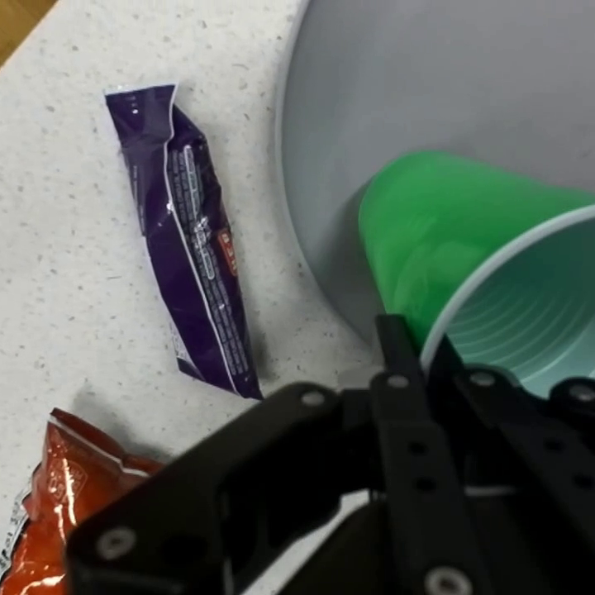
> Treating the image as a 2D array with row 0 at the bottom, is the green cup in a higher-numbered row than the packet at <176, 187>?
no
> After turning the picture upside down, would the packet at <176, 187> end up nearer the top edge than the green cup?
no
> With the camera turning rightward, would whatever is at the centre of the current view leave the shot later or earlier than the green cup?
earlier
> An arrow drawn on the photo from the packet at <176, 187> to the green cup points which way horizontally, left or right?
right
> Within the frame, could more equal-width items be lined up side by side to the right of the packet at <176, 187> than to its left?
yes
